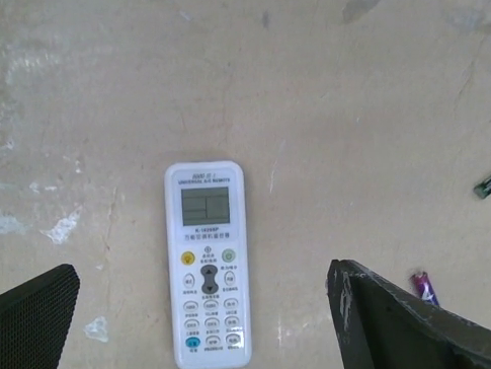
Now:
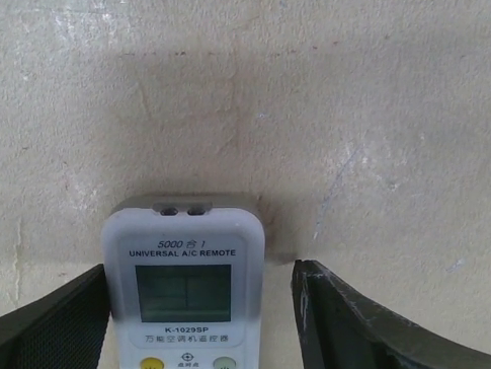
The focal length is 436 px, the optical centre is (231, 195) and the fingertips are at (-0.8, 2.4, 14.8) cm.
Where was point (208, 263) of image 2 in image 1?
[217, 186]
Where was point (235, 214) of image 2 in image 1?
[228, 162]
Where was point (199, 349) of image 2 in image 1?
[214, 243]
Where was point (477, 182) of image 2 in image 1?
[347, 156]
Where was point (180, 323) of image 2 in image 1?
[203, 225]
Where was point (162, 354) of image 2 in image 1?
[194, 248]
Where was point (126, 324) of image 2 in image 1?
[174, 228]
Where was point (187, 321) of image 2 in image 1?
[207, 224]
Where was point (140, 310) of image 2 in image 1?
[182, 218]
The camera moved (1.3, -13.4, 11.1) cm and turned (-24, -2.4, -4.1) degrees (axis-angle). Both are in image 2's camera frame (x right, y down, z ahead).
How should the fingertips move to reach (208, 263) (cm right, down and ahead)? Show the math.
Same point in image 1: (217, 186)
Lens distortion: small
Corrected for the turn = (217, 186) rotated by (24, 2.4, 4.1) degrees = (243, -10)
Disparity in y = -10 − 263 = -273 px
Pixels from centre = -10 − 195 = -205 px
Depth = (focal length × move down − pixels from centre × move ahead) ÷ disparity = (436 × (-13.4) − (-205) × 11.1) ÷ (-273) = (-5842.4 − (-2275.5)) ÷ (-273) = -3566.9 ÷ (-273) = 13.1 cm
Right of the camera = (x − centre x) × depth ÷ focal length = (208 − 231) × 13.1 ÷ 436 = -0.7 cm
Down from the camera = (y − centre y) × depth ÷ focal length = (263 − 195) × 13.1 ÷ 436 = 2.0 cm
From the fingertips = (right, down, depth) − fingertips = (-0.7, 2.0, 13.1) − (-0.8, 2.4, 14.8) = (0.1, -0.4, -1.7) cm
Between the fingers? maybe
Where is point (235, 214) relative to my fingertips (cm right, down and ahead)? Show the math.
Same point in image 1: (228, 162)
Lens distortion: small
Corrected for the turn = (228, 162) rotated by (24, 2.4, 4.1) degrees = (257, -39)
Disparity in y = -39 − 214 = -253 px
Pixels from centre = -39 − 195 = -234 px
Depth = (focal length × move down − pixels from centre × move ahead) ÷ disparity = (436 × (-13.4) − (-234) × 11.1) ÷ (-253) = (-5842.4 − (-2597.4)) ÷ (-253) = -3245 ÷ (-253) = 12.8 cm
Right of the camera = (x − centre x) × depth ÷ focal length = (235 − 231) × 12.8 ÷ 436 = 0.1 cm
Down from the camera = (y − centre y) × depth ÷ focal length = (214 − 195) × 12.8 ÷ 436 = 0.6 cm
From the fingertips = (right, down, depth) − fingertips = (0.1, 0.6, 12.8) − (-0.8, 2.4, 14.8) = (0.9, -1.8, -2.0) cm
Between the fingers? no
